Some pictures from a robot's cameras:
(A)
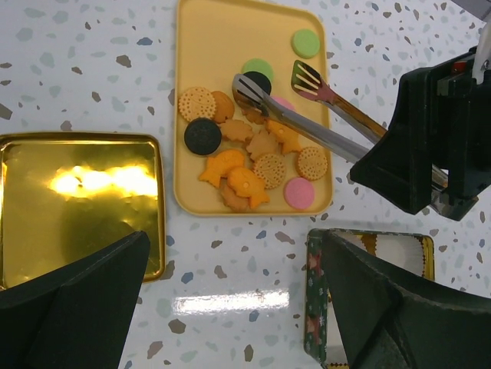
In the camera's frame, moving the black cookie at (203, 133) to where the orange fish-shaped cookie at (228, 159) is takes 31 millimetres right, 30 millimetres down and 9 millimetres forward.
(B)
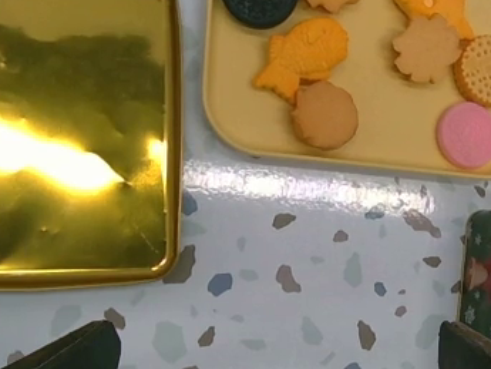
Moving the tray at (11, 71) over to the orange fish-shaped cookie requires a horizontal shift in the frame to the right.
